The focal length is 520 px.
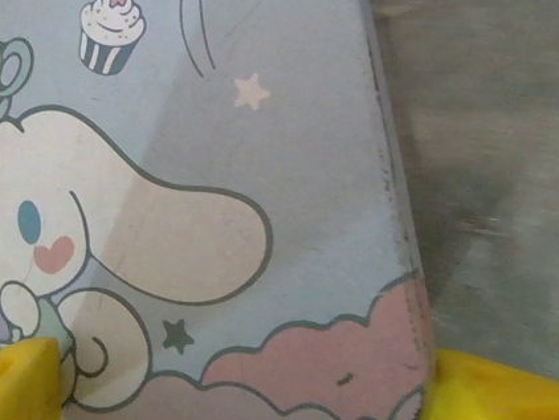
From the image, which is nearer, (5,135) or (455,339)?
(5,135)

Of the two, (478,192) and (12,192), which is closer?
(12,192)

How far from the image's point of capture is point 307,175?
3.07 inches

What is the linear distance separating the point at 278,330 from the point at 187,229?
0.021 meters

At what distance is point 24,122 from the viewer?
0.311ft

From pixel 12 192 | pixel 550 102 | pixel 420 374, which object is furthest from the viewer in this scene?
pixel 550 102

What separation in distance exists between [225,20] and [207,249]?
1.46 inches

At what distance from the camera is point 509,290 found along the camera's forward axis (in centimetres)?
14.0

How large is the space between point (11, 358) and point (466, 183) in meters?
0.116

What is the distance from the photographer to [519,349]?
13.9 centimetres

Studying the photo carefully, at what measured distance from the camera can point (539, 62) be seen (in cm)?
13.7

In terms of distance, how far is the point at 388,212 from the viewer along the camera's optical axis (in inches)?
2.94

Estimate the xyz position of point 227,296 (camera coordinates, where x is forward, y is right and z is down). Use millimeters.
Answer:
(82, -8, 13)

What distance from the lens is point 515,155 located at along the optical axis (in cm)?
13.9

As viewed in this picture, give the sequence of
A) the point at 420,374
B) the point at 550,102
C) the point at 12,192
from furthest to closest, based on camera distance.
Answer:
the point at 550,102, the point at 12,192, the point at 420,374

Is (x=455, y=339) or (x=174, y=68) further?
(x=455, y=339)

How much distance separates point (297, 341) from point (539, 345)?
0.088m

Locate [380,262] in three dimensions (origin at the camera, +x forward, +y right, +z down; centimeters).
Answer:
(7.5, 1.4, 0.7)

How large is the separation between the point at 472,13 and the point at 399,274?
0.322 feet

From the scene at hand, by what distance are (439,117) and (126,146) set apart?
0.091m

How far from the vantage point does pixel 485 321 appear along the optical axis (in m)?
0.142

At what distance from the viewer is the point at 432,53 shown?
144mm

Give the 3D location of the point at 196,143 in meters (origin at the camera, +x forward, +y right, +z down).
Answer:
(0.083, -0.014, -0.011)
